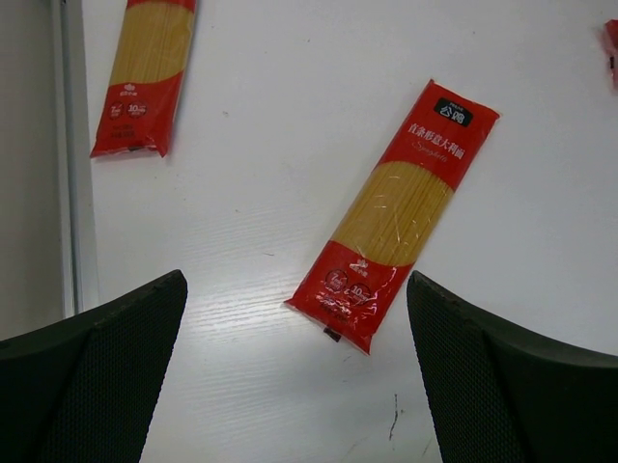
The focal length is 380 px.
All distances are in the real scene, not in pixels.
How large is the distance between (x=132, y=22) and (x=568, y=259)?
53.8 centimetres

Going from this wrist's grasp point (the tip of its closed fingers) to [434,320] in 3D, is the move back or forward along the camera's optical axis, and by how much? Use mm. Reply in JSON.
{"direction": "back", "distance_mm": 35}

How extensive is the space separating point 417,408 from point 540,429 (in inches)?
12.57

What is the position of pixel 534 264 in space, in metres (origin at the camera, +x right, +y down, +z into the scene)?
(0.229, 0.030, 0.383)

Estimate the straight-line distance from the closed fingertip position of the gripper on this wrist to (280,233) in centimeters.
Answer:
24.3

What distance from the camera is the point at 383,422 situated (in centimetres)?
34.7

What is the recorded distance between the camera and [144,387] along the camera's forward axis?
112mm

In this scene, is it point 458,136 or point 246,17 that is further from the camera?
point 246,17

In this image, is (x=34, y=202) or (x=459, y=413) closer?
(x=459, y=413)

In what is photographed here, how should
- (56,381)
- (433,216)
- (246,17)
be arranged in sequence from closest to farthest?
(56,381), (433,216), (246,17)

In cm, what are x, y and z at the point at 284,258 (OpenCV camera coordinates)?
(-2.5, 2.3, 38.5)

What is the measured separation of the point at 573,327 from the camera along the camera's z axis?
0.368m

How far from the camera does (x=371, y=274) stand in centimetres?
35.2

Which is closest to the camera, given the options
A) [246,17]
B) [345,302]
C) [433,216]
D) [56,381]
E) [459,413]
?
[56,381]

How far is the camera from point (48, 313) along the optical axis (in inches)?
15.40

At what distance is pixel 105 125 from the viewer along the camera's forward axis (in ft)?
1.287

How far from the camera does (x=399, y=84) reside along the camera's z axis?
433mm

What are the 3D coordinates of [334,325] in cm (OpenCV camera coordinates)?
(2.3, 8.3, 34.6)

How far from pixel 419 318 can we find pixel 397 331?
0.251 metres

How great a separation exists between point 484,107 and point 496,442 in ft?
1.300

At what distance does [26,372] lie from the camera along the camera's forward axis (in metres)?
0.066

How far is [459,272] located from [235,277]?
22.5 centimetres

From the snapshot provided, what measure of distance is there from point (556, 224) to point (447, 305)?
1.194 ft

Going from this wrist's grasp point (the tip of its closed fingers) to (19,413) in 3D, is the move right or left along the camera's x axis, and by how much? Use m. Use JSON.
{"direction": "left", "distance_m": 0.044}

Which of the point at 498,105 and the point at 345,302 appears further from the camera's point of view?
the point at 498,105

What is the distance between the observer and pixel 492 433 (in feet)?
0.256

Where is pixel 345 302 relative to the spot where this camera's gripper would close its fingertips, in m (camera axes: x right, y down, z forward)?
(0.039, 0.045, 0.197)
